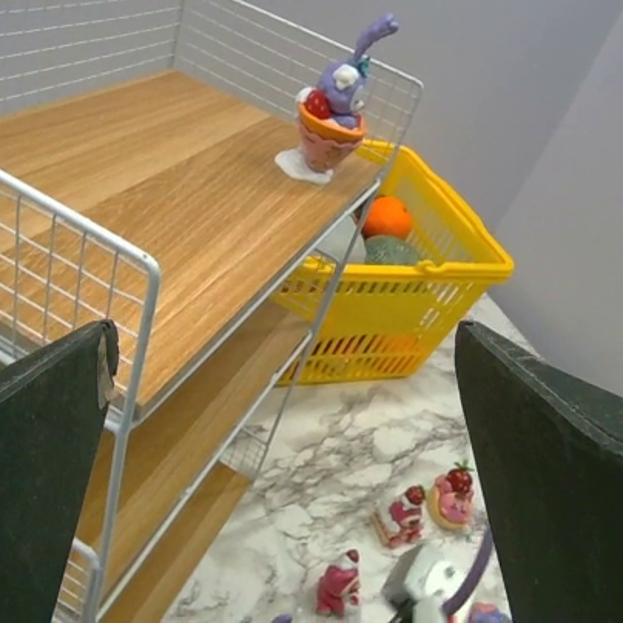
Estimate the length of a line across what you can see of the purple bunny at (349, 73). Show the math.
Actual size ~ 5.8 cm
Edges: (331, 118), (370, 25)
Apparent size = sqrt((370 - 331)**2 + (118 - 25)**2) = 101 px
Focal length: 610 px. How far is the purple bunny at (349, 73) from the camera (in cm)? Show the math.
Depth = focal length * actual size / apparent size = 610 * 5.8 / 101 = 35.0 cm
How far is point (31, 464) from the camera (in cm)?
10.5
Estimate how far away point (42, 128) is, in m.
0.348
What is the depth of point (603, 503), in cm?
7.5
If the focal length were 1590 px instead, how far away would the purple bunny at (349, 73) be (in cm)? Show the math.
Depth = focal length * actual size / apparent size = 1590 * 5.8 / 101 = 91.3 cm
